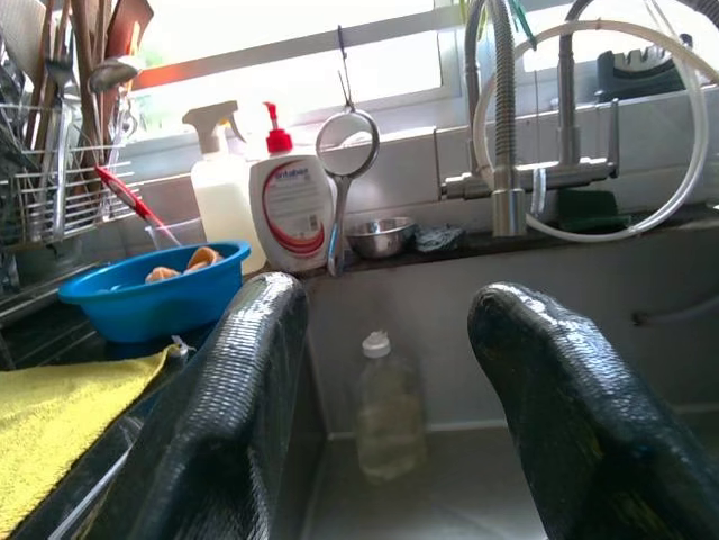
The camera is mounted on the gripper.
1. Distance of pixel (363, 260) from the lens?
The depth is 53.0 centimetres.
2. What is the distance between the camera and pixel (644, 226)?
It's about 46.4 centimetres away.
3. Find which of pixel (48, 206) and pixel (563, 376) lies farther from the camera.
Pixel (48, 206) is further.
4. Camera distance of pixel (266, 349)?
Maybe 6.8 centimetres.
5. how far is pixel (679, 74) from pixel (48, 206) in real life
Just about 69.0 centimetres.
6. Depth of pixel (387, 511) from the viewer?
Estimated at 47.5 centimetres.
